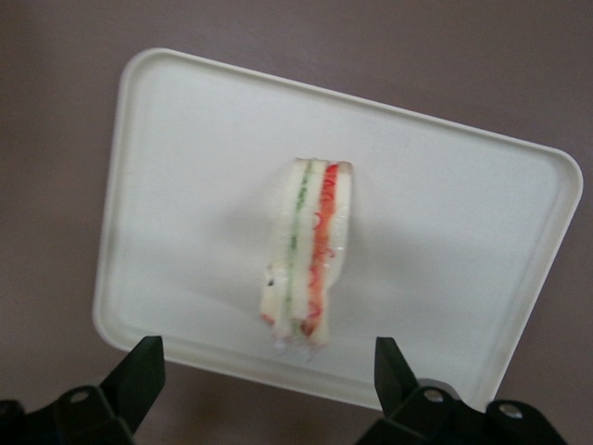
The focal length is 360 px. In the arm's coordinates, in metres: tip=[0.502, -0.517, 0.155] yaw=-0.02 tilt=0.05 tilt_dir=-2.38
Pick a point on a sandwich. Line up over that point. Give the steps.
Sandwich: at (310, 255)
Spot straight below the gripper: (287, 265)
Error right in the image ≈ 0.019 m
Error up in the image ≈ 0.009 m
Image right, in the arm's axes = (cos(yaw), sin(yaw)) = (cos(-0.02), sin(-0.02)) = (1.000, -0.020)
Image up, in the arm's axes = (-sin(yaw), cos(yaw)) = (0.020, 1.000)
Move = error right * image right + error up * image up = 0.019 * (1.000, -0.020) + 0.009 * (0.020, 1.000) = (0.019, 0.009) m
Goal = tip + move = (0.502, -0.517) + (0.019, 0.009) = (0.521, -0.508) m
Length of the move = sqrt(0.019^2 + 0.009^2) = 0.021 m
Lined up before moving (within 0.02 m)? 0.021 >= 0.02, so no
